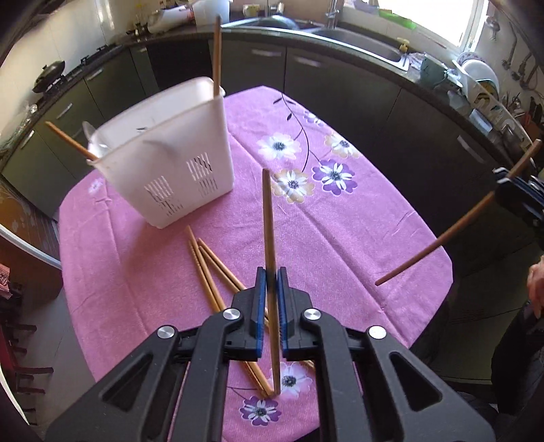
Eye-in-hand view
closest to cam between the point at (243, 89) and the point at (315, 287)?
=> point at (315, 287)
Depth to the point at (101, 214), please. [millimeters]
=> 280
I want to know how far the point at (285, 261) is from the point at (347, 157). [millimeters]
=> 215
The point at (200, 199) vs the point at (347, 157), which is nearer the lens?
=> point at (200, 199)
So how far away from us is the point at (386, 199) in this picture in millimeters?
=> 300
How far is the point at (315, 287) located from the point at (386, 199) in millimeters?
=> 185
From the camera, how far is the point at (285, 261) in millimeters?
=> 255
